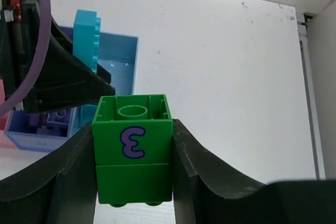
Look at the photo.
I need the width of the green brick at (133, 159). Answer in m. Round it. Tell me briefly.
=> The real-world width of the green brick at (133, 159) is close to 0.03 m.
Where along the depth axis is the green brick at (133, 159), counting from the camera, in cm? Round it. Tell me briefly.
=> The green brick at (133, 159) has a depth from the camera of 13 cm.
